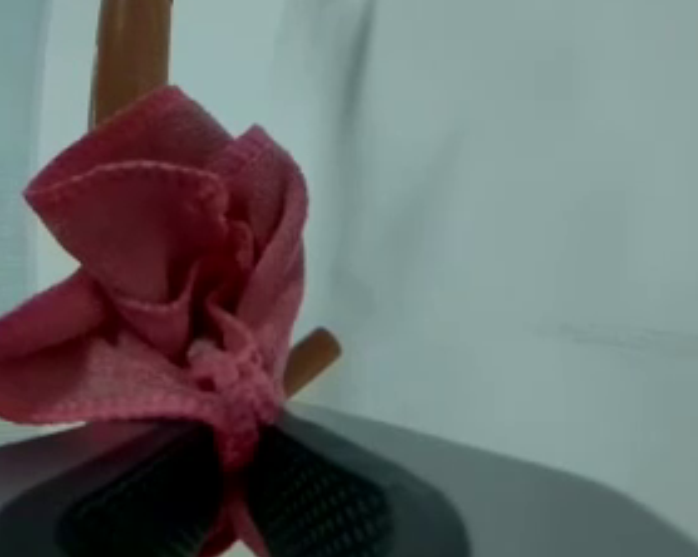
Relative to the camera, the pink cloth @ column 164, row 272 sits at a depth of 92 mm.
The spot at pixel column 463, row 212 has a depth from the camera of 282 mm.
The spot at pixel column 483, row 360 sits 284 mm from the camera.
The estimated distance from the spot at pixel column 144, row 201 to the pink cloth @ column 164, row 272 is 20 mm.
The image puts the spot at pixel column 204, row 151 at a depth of 95 mm.
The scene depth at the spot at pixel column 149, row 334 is 92 mm.
